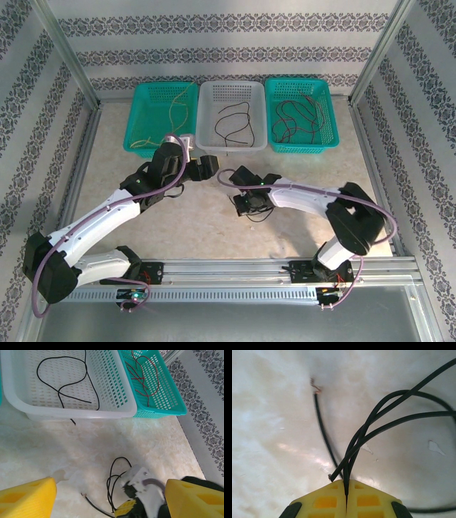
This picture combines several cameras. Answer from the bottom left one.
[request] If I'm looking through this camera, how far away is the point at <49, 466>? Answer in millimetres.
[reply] about 282 millimetres
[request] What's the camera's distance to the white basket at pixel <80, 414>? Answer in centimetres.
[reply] about 24.3 centimetres
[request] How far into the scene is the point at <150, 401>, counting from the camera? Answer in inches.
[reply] about 22.5 inches
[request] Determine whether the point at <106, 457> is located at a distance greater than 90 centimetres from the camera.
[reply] no
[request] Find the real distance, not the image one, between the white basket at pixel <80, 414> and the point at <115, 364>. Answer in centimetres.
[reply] about 22.2 centimetres
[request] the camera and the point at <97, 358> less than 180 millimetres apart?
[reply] no
